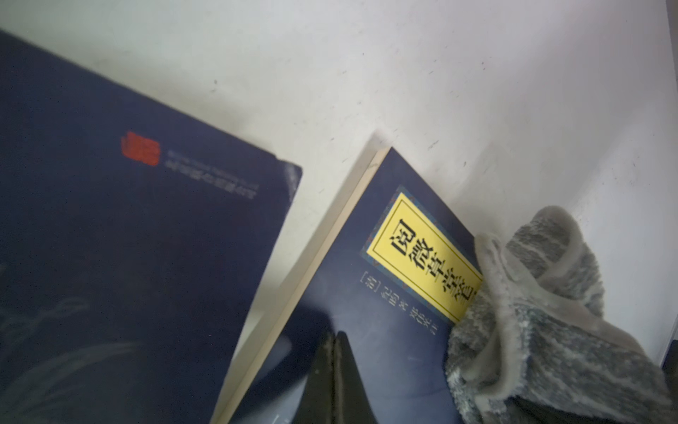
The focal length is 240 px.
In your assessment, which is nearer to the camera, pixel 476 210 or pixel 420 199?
pixel 420 199

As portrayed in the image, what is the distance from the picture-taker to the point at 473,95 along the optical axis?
13.5cm

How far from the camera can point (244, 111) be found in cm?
8.4

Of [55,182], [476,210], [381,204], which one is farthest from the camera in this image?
[476,210]

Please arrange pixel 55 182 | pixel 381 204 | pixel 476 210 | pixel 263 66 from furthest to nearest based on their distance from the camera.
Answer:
pixel 476 210 → pixel 381 204 → pixel 263 66 → pixel 55 182

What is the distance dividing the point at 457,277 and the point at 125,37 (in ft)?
0.54

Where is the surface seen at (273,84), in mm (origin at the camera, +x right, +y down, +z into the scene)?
(-23, -43, 87)

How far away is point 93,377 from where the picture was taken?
0.07 meters

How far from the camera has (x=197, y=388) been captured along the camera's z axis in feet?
0.27

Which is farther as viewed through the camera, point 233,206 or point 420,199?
point 420,199

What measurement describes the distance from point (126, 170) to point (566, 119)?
10.57 inches

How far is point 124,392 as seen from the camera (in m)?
0.07

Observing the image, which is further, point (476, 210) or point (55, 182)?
point (476, 210)

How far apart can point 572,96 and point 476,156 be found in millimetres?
125

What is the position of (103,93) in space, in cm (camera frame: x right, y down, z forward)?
(-6.3, -3.0, 6.4)

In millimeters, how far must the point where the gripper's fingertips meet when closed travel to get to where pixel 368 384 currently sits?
35

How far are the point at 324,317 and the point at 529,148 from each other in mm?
172

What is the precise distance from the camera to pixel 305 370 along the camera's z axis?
0.10m

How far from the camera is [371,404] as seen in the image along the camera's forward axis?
0.11 meters

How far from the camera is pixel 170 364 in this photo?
7.9 cm

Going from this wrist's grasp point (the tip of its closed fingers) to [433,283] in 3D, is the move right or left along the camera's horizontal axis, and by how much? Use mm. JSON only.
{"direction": "right", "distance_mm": 51}

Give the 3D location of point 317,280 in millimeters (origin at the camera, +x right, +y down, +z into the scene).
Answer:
(-8, 27, 99)

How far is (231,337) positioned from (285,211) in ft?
0.15

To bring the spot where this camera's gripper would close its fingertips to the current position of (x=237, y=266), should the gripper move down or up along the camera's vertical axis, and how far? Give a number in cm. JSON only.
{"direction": "up", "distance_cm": 3.2}

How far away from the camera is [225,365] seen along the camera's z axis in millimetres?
87

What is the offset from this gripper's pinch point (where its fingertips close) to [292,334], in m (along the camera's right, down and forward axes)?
(-0.018, -0.003, 0.002)

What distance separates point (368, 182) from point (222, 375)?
0.293 ft
